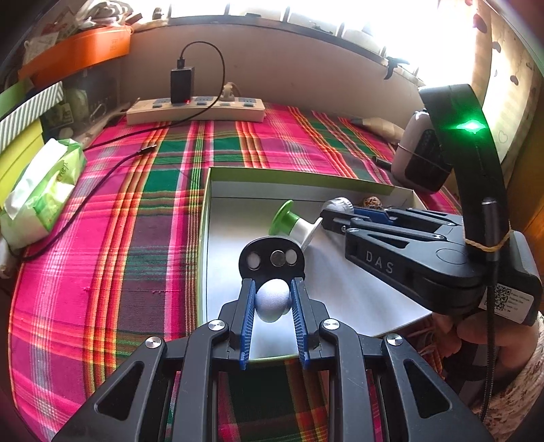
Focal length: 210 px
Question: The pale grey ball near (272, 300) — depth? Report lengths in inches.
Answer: 4.2 in.

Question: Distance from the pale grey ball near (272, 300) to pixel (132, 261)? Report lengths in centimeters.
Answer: 11.3 cm.

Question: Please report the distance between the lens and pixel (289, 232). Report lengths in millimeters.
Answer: 154 mm.

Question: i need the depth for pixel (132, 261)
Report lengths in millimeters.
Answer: 136 mm.

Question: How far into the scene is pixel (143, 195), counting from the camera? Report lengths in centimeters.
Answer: 17.8 cm.

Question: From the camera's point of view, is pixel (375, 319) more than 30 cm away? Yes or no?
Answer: No.

